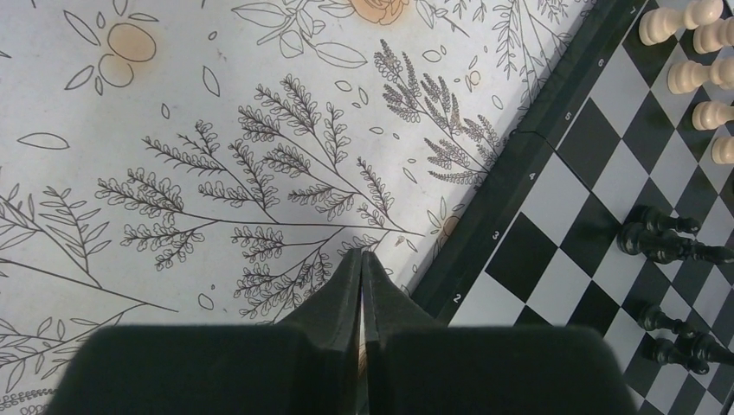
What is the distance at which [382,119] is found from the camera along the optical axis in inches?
5.91

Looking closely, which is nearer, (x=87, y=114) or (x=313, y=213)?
(x=87, y=114)

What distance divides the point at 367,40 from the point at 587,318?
174mm

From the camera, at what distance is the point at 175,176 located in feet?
0.406

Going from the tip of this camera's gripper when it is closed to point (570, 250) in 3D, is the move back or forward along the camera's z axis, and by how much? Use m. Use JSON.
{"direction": "forward", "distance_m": 0.031}

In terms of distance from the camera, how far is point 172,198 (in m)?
0.124

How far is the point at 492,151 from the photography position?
174 mm

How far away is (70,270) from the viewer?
116mm

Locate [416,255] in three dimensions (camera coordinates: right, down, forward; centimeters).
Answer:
(2.1, 1.9, 16.5)

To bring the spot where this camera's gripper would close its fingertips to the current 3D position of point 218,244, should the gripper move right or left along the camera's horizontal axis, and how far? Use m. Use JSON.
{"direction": "left", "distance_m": 0.051}

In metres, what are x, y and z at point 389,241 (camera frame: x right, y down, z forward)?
(0.009, 0.013, 0.159)

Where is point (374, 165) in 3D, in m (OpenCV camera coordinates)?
(0.002, -0.019, 0.151)

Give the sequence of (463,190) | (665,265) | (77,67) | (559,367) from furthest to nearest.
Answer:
(665,265)
(463,190)
(77,67)
(559,367)

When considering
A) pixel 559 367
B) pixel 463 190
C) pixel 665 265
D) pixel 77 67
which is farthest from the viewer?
pixel 665 265

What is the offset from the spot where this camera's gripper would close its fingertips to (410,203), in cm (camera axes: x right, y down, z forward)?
(2.0, -2.2, 1.1)

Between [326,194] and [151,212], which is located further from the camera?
[326,194]

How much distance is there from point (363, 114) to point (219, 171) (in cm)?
5.8

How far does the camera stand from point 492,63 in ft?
0.550

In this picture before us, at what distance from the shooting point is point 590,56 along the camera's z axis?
0.560ft

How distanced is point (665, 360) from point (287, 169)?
239 mm

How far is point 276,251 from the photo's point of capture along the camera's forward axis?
0.140 m

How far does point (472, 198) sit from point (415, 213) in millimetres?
31

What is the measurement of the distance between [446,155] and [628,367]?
0.168 m

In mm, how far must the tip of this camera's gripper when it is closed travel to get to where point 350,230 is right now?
13

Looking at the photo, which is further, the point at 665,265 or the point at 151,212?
the point at 665,265

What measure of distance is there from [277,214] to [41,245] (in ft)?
0.235

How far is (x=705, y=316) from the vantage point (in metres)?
0.237
